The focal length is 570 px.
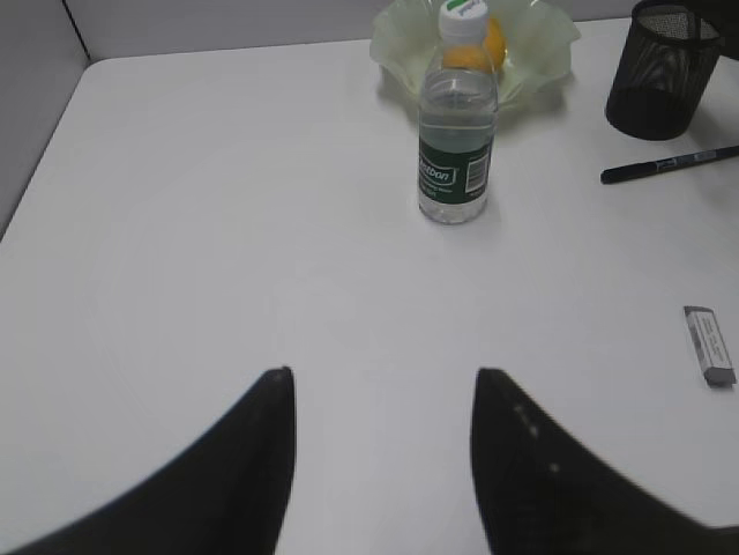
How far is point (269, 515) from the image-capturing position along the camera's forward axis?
99mm

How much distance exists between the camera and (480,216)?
47.9 cm

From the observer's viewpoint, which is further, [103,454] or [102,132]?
[102,132]

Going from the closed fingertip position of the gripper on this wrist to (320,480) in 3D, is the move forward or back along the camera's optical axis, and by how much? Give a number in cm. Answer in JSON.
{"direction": "forward", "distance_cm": 21.9}

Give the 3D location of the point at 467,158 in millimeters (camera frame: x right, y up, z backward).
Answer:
(72, 74, -422)

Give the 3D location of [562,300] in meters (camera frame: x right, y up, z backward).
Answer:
(0.142, -0.031, -0.419)

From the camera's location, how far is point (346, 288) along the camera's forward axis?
434 millimetres

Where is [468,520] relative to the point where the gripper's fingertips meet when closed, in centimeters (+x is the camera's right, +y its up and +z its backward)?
(5.3, -11.2, -20.2)

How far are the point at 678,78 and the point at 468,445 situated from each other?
36.3 centimetres

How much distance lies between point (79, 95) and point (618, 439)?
2.012 ft

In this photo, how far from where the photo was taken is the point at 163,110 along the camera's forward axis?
23.60 inches

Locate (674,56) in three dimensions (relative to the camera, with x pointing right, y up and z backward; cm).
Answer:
(25.3, 16.7, -47.5)

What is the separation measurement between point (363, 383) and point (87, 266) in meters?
0.248

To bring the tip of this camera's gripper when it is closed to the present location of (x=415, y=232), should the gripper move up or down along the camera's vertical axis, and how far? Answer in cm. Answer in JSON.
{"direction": "up", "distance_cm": 5.6}

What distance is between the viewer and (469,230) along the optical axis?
46.9 centimetres

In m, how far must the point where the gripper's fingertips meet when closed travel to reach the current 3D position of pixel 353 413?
0.255

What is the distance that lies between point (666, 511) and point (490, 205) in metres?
0.430

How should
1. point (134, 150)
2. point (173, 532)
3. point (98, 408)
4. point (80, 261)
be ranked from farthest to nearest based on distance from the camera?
1. point (134, 150)
2. point (80, 261)
3. point (98, 408)
4. point (173, 532)

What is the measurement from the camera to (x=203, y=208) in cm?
49.9

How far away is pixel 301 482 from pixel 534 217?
0.279m

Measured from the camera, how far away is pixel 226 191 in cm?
51.3

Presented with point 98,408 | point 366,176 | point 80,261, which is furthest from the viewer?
point 366,176

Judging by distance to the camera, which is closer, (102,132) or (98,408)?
(98,408)

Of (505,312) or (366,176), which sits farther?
(366,176)

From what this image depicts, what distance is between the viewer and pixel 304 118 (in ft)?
1.904

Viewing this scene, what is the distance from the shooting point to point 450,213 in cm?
46.3

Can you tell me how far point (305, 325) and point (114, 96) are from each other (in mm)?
380
